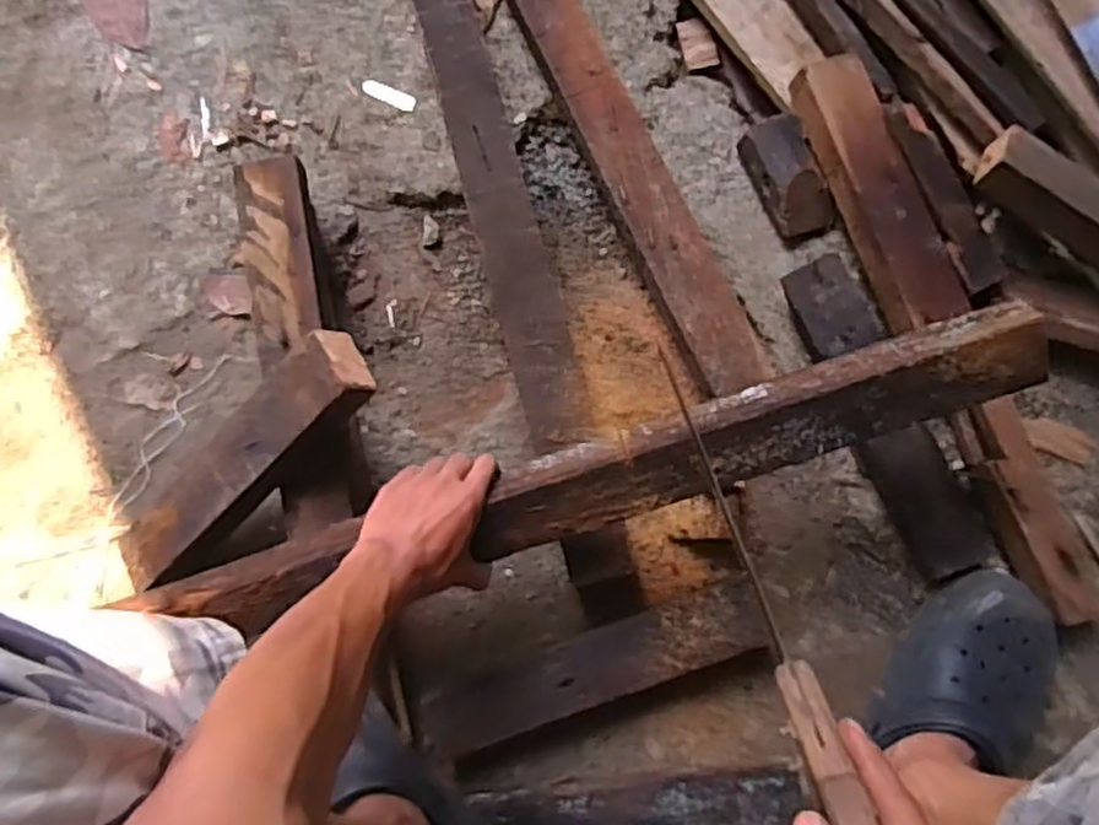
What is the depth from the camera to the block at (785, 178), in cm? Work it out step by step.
Edges: (762, 120), (810, 237)
Physical span parallel to the image plane ~ 12.7 cm
Span in pixels = sqrt((810 - 762)**2 + (237 - 120)**2) = 126 px
Focal length ~ 830 px
Depth = focal length * physical span / span in pixels = 830 * 12.7 / 126 = 83.7 cm
